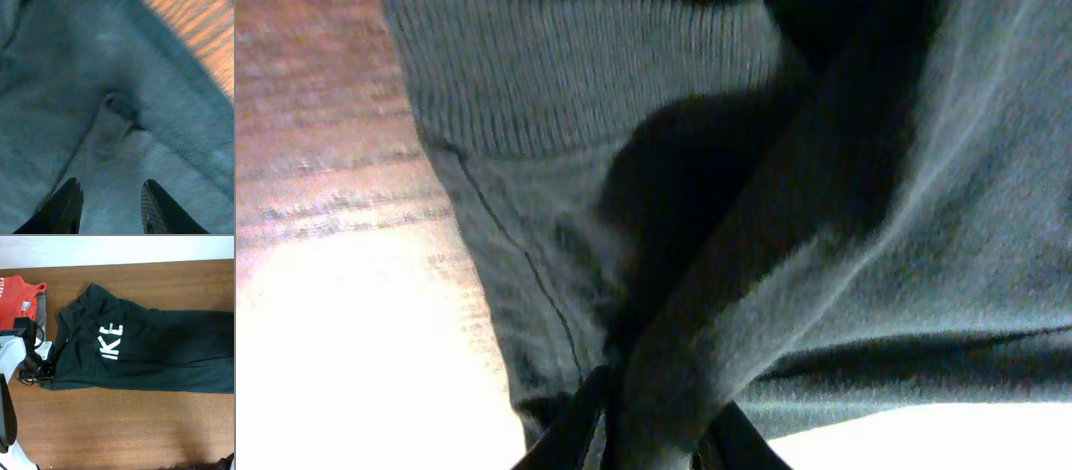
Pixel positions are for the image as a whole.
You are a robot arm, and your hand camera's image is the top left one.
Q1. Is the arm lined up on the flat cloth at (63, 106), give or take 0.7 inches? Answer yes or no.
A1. No.

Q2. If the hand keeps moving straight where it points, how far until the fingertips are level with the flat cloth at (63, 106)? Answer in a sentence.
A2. Moving straight along its axis, the tool tip reaches the level of the flat cloth at (63, 106) after 58 millimetres.

